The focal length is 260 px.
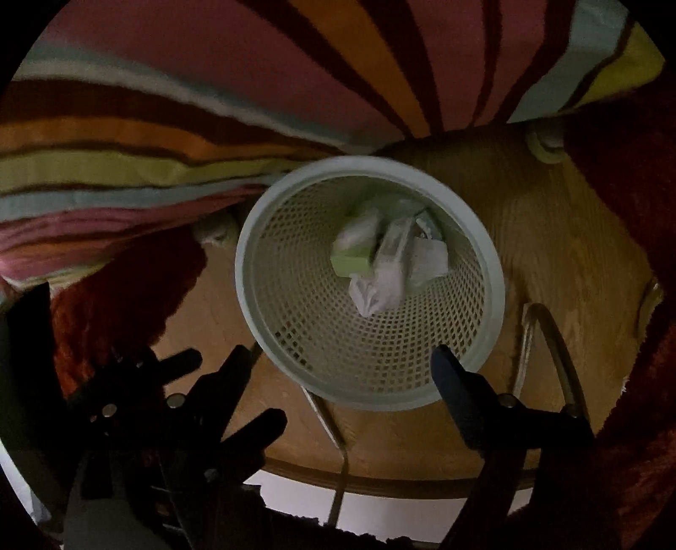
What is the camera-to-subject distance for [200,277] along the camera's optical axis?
0.604 metres

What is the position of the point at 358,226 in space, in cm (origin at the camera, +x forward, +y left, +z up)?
(32.2, -2.0, 6.6)

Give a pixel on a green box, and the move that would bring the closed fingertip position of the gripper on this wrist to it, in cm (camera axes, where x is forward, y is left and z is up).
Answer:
(351, 262), offset (22.8, -1.0, 5.9)

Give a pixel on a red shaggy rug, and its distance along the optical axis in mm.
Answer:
[127,287], 242 mm

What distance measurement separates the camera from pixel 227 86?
68 millimetres

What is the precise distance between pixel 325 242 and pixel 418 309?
0.165 meters

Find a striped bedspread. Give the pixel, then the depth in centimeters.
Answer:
(254,84), 7.3 centimeters

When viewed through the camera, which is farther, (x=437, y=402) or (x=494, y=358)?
(x=437, y=402)

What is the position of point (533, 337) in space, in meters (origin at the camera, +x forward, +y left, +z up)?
(0.385, -0.360, -0.111)

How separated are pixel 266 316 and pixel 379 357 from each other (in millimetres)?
147

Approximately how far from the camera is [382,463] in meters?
0.657

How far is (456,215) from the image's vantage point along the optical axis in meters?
0.165

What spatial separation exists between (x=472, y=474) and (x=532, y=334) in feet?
1.807

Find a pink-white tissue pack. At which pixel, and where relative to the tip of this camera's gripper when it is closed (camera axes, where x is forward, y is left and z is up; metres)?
(380,287), offset (0.235, -0.052, 0.024)

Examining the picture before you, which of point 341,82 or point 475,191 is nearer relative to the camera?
point 341,82

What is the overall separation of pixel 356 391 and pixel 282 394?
467 mm

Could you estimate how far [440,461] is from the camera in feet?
1.898

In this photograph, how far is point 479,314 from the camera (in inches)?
8.09

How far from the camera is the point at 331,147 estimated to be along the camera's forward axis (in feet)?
0.579

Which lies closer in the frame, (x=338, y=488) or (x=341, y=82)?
(x=341, y=82)

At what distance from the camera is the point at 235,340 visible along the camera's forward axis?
2.116 ft

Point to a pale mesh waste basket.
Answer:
(254, 304)
